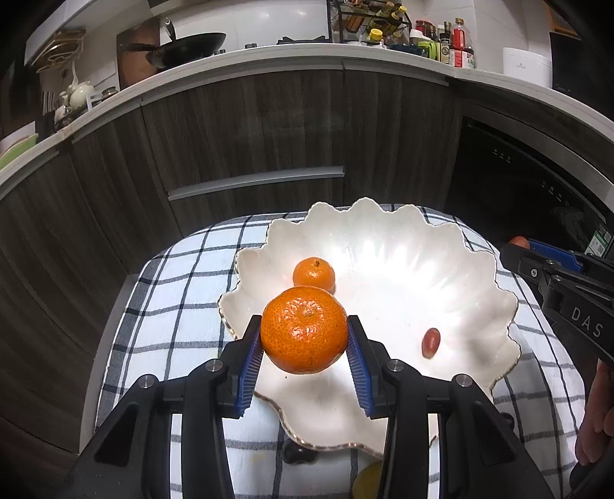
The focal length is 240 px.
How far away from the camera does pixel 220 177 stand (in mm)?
665

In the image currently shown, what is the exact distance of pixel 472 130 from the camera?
0.502 meters

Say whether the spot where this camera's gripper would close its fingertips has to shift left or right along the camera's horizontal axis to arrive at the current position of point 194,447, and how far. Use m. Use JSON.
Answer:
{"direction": "left", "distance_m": 0.027}

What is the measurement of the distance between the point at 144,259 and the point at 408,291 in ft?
3.223

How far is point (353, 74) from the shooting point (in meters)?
0.485

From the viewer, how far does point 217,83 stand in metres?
0.465

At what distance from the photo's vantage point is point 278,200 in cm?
74.3

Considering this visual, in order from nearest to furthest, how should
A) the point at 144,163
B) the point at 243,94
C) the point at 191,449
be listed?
the point at 191,449
the point at 243,94
the point at 144,163

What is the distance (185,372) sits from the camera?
0.200m

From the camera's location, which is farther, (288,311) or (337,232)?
(337,232)

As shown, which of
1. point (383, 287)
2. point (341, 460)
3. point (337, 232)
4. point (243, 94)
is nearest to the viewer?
point (341, 460)

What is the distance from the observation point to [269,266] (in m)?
0.254

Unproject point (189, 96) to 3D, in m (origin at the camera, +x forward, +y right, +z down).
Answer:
(0.473, -0.315, -0.454)

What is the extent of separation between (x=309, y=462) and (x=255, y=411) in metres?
0.067

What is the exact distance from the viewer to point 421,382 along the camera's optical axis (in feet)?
0.205

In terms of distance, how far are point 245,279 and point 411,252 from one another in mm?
205

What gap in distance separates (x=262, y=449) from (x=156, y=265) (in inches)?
11.72

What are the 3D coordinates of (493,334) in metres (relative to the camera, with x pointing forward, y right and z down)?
(0.163, 0.179, 0.069)

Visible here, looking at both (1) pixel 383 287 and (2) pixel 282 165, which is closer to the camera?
(1) pixel 383 287

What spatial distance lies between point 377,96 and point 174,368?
0.756 meters

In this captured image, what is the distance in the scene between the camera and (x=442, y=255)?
0.254 meters

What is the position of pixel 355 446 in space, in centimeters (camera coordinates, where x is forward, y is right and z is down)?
(10.9, 3.1, 11.4)

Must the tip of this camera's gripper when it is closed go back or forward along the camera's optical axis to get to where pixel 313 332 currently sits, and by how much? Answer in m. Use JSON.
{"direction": "back", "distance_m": 0.035}

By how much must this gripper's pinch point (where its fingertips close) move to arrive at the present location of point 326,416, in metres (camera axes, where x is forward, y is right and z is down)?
(0.024, 0.017, 0.085)

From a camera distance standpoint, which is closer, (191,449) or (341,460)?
(191,449)

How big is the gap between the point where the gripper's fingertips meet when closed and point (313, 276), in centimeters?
11.3

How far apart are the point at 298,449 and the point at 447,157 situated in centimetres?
89.9
